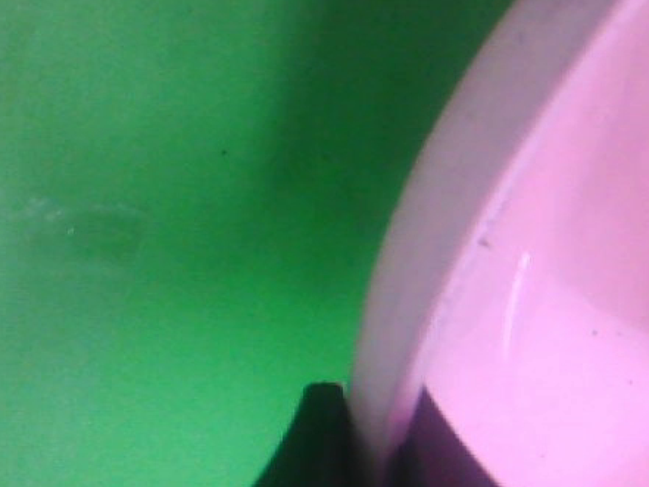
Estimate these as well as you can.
Input: Please determine how far apart pixel (398, 168) and pixel (31, 116) are. Measure in m.
Output: around 0.078m
Input: Depth estimate for pixel (31, 116), please. Measure in m.
Output: around 0.144m
Input: need distance pixel (262, 140) to pixel (365, 38)
Measure in m.
Output: around 0.031m
Input: What distance separates pixel (147, 206) from pixel (439, 99) (m)?
Output: around 0.069m
Input: What is the depth value of pixel (262, 140) (m)?
Output: around 0.158m
Input: Camera distance of pixel (365, 38) (m)?
Output: around 0.156m
Input: Estimate the camera's range to pixel (398, 168). Measure in m.
Output: around 0.170m
